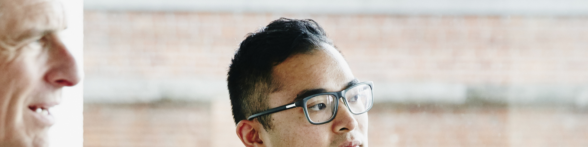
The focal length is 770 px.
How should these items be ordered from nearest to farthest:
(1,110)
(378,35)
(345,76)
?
(1,110), (345,76), (378,35)

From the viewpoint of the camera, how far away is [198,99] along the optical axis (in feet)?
15.6

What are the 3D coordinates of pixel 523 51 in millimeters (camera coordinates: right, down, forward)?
(1426, -138, 4763)

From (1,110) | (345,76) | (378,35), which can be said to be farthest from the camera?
(378,35)

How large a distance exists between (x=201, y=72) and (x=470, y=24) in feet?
5.52

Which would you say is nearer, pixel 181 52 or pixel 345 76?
pixel 345 76

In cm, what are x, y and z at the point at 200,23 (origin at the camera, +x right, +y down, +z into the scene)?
(-57, -30, 472)

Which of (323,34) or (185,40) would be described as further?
(185,40)

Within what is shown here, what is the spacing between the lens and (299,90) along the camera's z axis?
4.48 ft

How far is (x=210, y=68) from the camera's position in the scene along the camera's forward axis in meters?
4.74

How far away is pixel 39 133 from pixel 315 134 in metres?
0.47

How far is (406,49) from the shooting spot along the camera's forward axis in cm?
472

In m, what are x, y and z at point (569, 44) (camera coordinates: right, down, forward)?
(1.70, -0.18, 4.72)

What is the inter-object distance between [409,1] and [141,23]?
1653mm

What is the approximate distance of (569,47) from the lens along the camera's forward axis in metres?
4.72

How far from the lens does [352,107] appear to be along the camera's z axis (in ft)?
4.55

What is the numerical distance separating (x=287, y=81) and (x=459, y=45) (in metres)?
3.54

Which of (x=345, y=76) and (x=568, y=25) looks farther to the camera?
(x=568, y=25)

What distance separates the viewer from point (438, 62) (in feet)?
15.6

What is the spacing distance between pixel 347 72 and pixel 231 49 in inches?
133

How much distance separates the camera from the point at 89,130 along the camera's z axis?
15.9 feet

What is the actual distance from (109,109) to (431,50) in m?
2.04

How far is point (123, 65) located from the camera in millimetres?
4843
